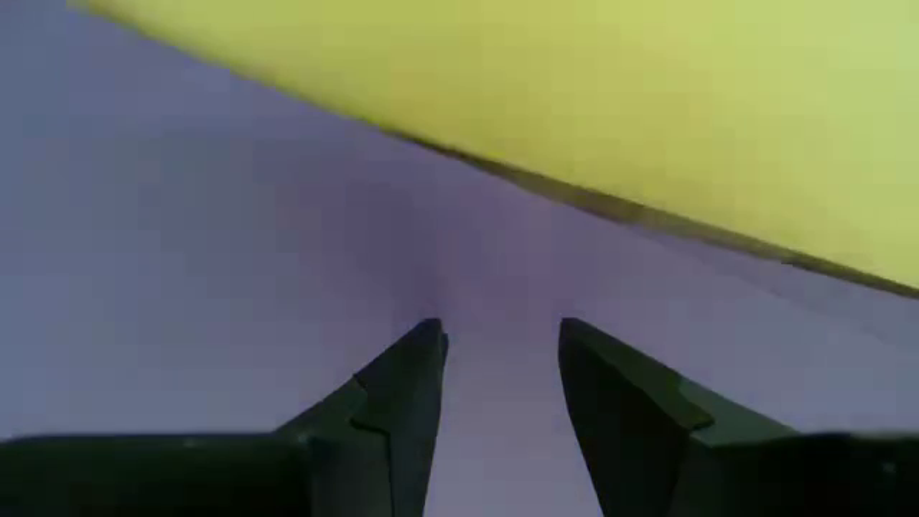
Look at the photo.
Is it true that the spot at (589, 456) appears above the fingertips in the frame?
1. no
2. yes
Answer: 1
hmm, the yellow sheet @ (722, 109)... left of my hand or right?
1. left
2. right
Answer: 2
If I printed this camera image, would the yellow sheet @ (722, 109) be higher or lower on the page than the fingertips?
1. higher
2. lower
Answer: 1
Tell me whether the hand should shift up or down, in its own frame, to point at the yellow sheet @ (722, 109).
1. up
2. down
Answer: 1
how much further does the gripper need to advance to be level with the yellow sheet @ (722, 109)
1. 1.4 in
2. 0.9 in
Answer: 2
